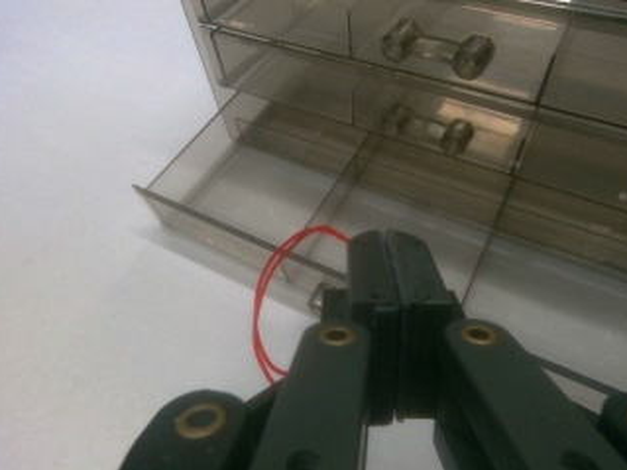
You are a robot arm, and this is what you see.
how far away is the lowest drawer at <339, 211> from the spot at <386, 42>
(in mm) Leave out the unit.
90
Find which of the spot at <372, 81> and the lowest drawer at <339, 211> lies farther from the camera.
lowest drawer at <339, 211>
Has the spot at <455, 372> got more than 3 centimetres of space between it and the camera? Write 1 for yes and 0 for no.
1
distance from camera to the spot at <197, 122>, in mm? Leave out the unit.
268
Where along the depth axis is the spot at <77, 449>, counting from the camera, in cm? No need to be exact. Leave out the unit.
16
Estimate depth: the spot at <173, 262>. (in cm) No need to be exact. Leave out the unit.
21
